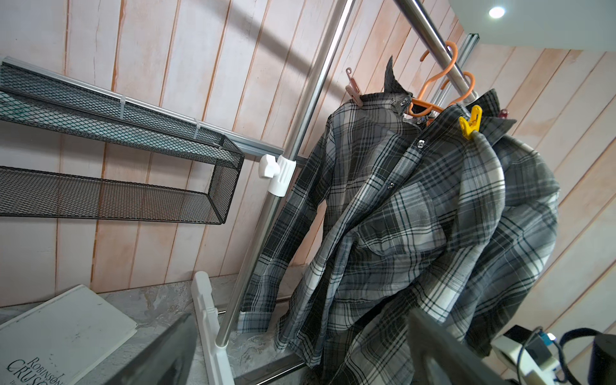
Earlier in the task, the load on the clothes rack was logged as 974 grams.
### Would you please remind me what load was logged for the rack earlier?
The load logged earlier was 974 grams.

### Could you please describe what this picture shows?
Plaid shirts hang from a metal clothes rack beside a black mesh shelf, with a white book lying at the lower left and blurry gripper fingers at the bottom edge.

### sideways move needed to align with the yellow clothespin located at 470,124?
24.2 centimetres to the right

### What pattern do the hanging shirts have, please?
A plaid check pattern

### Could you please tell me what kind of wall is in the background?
The wall is covered in pale, pinkish wood-look panels.

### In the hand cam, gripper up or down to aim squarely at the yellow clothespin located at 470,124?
Up

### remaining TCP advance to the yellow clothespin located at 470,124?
25.9 centimetres

